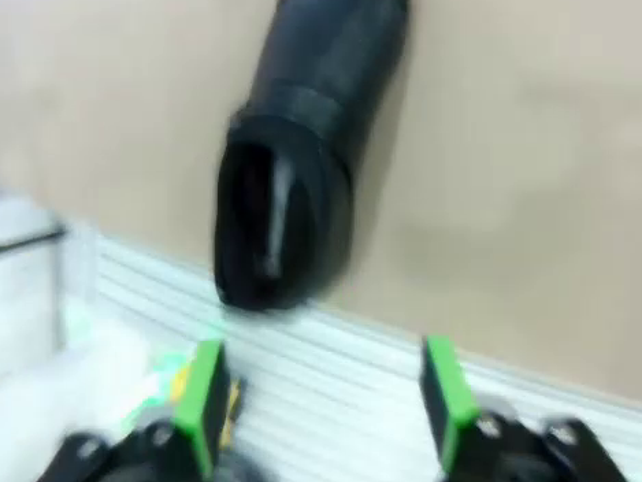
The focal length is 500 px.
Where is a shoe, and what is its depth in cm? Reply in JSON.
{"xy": [297, 137], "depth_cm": 24.5}
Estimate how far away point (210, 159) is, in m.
0.38
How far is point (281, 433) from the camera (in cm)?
59.3
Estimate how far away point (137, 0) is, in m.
0.37
